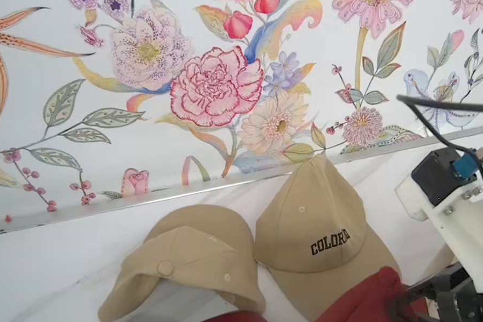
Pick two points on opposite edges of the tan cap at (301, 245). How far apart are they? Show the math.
Actual size ≈ 17.8 cm
Edge pixels: (267, 267), (363, 208)
Apparent size = sqrt((363 - 267)^2 + (267 - 208)^2) = 113 px
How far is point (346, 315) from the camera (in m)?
0.337
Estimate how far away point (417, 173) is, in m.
0.257
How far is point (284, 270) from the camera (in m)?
0.508
